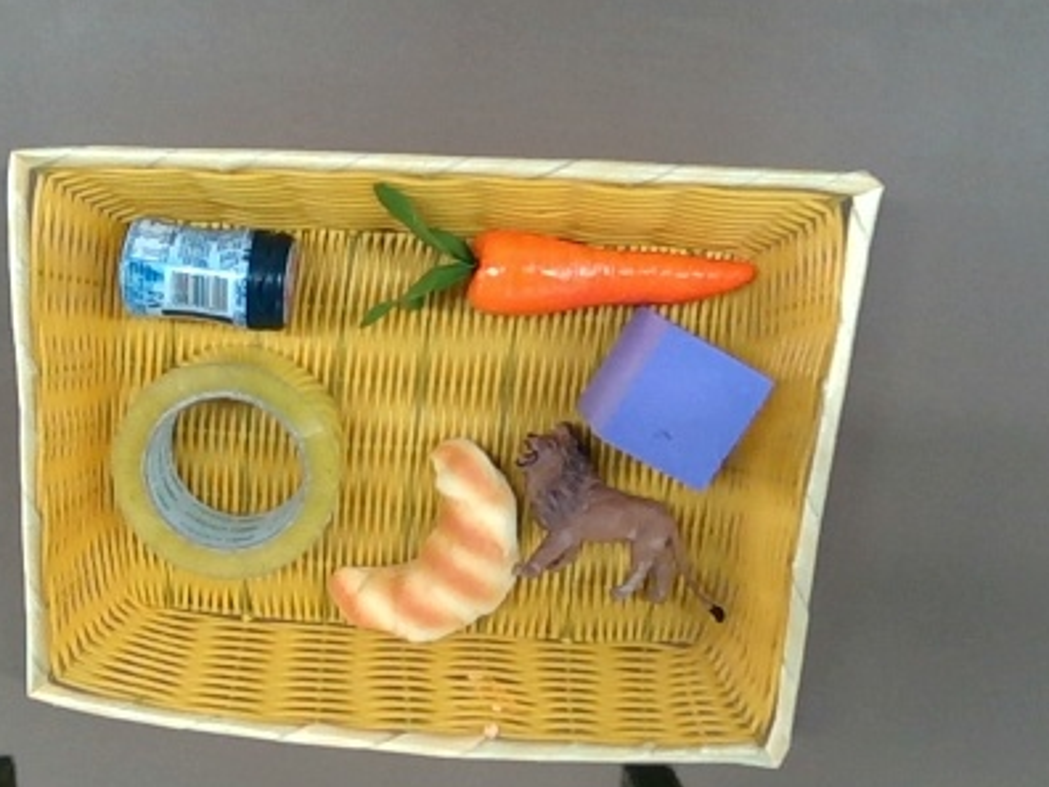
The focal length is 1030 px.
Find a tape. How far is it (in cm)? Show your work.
Pixel: (221, 544)
Endpoints: (112, 463), (340, 463)
Size in pixels = 340 - 112 = 228 px
Physical size ≈ 11.2 cm
Depth = focal length · physical size / size in pixels = 1030 · 11.2 / 228 = 50.6 cm
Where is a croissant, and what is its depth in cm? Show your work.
Pixel: (456, 581)
Endpoints: (382, 630), (505, 480)
Size in pixels = √((505 - 382)² + (630 - 480)²) = 194 px
Physical size ≈ 10.2 cm
Depth = focal length · physical size / size in pixels = 1030 · 10.2 / 194 = 54.2 cm
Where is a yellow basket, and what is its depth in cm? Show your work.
Pixel: (576, 674)
Endpoints: (21, 443), (826, 469)
Size in pixels = √((826 - 21)² + (469 - 443)²) = 805 px
Physical size ≈ 38.2 cm
Depth = focal length · physical size / size in pixels = 1030 · 38.2 / 805 = 48.9 cm
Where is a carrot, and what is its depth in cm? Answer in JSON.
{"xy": [515, 271], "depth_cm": 48.7}
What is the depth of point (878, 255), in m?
0.514
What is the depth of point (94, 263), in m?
0.511
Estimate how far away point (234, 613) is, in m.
0.572
